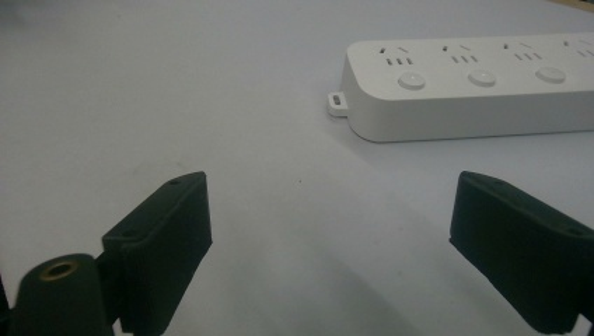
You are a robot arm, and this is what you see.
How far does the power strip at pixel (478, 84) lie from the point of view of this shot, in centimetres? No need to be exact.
17 centimetres.

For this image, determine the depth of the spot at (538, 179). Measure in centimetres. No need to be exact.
16 centimetres.

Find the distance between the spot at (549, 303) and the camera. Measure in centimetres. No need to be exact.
6 centimetres.

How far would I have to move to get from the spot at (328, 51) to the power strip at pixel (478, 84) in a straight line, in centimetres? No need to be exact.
12 centimetres.

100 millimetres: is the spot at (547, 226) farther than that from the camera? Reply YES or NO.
NO.

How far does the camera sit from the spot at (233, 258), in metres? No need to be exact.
0.13 metres.

